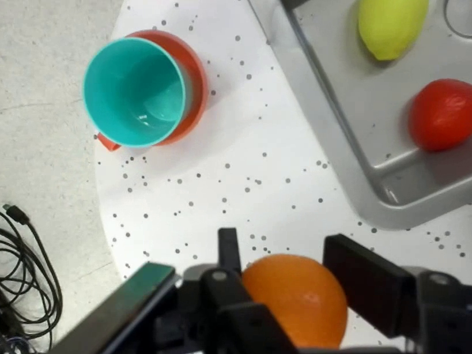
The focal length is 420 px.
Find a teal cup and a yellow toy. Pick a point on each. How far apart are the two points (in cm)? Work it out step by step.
Teal cup: at (136, 93), depth ≈ 24.3 cm
Yellow toy: at (392, 26), depth ≈ 25.8 cm
Gap across the image ≈ 16.0 cm
Depth gap = 25.8 - 24.3 = 1.5 cm
Distance = √(gap across the image² + depth gap²) = √(16.0² + 1.5²) = 16.1 cm
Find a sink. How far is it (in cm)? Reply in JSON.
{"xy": [352, 190], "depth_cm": 24.9}
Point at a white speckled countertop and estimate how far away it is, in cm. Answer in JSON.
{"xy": [216, 202], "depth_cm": 27.5}
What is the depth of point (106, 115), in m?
0.209
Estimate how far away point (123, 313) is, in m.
0.102
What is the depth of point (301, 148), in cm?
25.6
